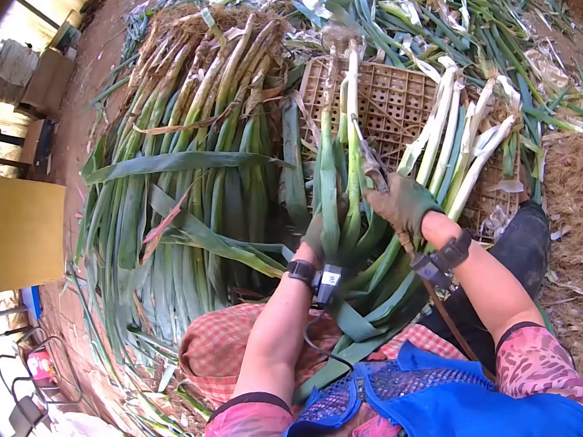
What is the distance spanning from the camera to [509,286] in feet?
0.839

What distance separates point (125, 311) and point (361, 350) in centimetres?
55.3

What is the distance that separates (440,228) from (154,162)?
0.546 meters

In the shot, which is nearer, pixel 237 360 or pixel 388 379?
pixel 388 379

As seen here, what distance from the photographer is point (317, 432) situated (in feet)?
0.580

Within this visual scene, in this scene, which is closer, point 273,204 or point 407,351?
point 407,351

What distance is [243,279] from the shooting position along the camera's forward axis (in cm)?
60.3

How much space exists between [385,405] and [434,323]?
0.268 meters

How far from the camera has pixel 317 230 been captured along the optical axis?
1.511ft

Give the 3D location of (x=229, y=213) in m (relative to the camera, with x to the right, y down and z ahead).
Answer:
(-0.134, -0.012, 0.547)

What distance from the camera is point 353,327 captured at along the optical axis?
0.404 m

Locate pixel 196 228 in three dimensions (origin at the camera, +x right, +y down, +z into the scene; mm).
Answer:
(-190, 18, 497)

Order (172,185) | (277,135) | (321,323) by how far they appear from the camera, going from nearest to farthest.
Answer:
1. (321,323)
2. (172,185)
3. (277,135)

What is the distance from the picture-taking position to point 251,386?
28.9 cm

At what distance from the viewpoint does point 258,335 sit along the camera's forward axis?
35.1 cm

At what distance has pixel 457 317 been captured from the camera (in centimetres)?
34.4

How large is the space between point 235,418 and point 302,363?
0.200 m

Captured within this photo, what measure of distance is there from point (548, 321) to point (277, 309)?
0.914 metres

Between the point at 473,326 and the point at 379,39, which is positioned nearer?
the point at 473,326

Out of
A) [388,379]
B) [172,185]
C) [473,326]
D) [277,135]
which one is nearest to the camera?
[388,379]

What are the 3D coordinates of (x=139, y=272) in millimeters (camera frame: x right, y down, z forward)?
(-361, 116, 526)

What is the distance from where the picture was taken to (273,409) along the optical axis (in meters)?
0.229

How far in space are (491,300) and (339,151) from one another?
408 millimetres
